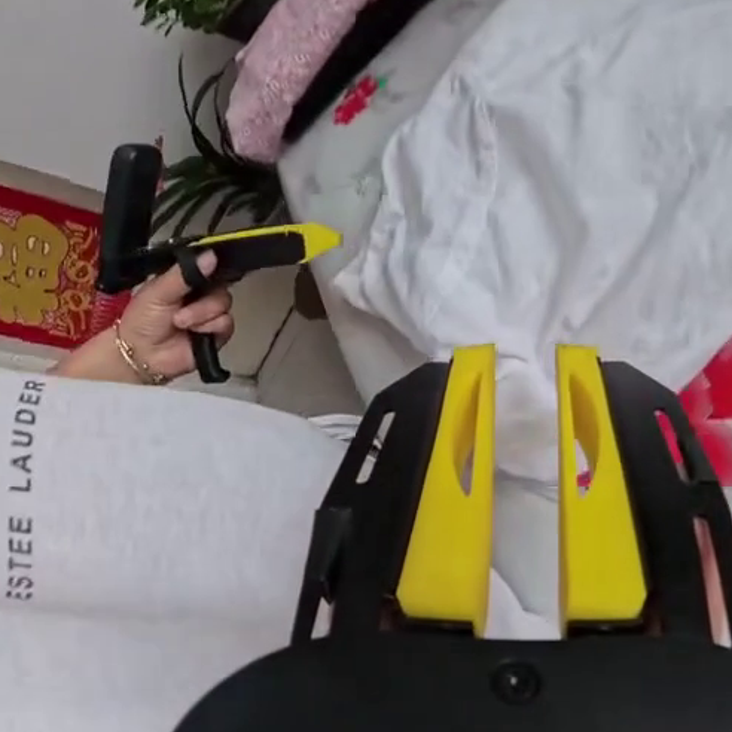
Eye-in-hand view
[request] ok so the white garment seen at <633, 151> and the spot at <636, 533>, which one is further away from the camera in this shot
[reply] The white garment seen at <633, 151>
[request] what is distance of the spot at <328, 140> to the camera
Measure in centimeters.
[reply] 45.6 cm
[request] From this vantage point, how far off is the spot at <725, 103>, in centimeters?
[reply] 13.4 cm
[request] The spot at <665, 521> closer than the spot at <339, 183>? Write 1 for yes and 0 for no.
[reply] 1
